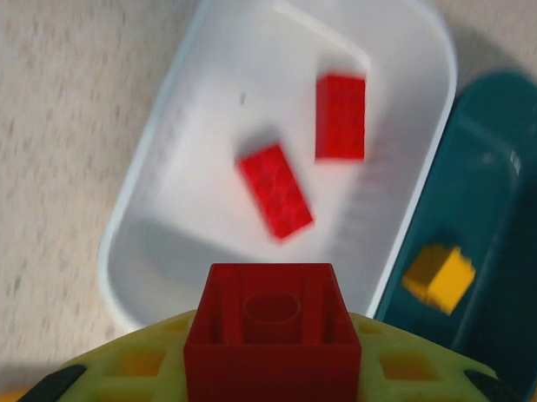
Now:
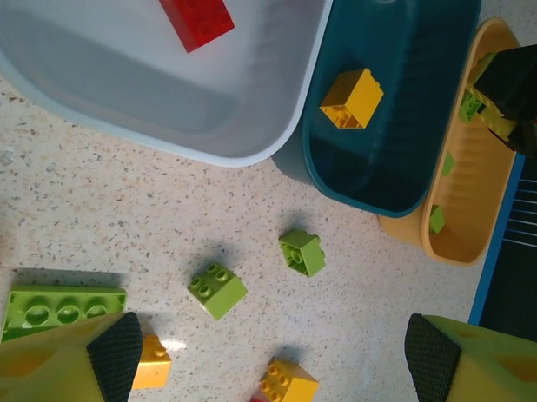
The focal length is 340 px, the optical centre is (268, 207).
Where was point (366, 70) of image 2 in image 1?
[454, 250]
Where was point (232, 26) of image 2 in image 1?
[313, 223]
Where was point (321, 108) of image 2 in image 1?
[404, 281]
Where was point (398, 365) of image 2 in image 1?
out of view
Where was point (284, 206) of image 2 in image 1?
hidden
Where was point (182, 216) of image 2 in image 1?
hidden
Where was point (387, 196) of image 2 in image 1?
hidden
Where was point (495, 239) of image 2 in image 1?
out of view
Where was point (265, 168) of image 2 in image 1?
hidden
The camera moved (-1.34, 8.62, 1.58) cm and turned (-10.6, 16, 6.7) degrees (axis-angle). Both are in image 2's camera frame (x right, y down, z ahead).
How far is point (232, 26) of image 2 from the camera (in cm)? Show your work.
Match in image 1: (313, 223)
Lens distortion: small
With the camera's turn undone = (313, 223) rotated by (10.6, -16, -6.7) degrees = (215, 160)
Parallax in y = 160 - 26 = 134 px
Pixels from centre = 160 - 207 = -47 px
Depth = (focal length * move down - pixels from centre * move ahead) / parallax = (340 * 8.62 - (-47) * 1.58) / 134 = (2930.8 - (-74.26)) / 134 = 3005.06 / 134 = 22.4 cm
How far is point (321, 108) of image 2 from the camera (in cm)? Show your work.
Match in image 1: (404, 281)
Lens distortion: small
With the camera's turn undone = (404, 281) rotated by (10.6, -16, -6.7) degrees = (304, 204)
Parallax in y = 204 - 108 = 96 px
Pixels from centre = 204 - 207 = -3 px
Depth = (focal length * move down - pixels from centre * move ahead) / parallax = (340 * 8.62 - (-3) * 1.58) / 96 = (2930.8 - (-4.74)) / 96 = 2935.54 / 96 = 30.6 cm
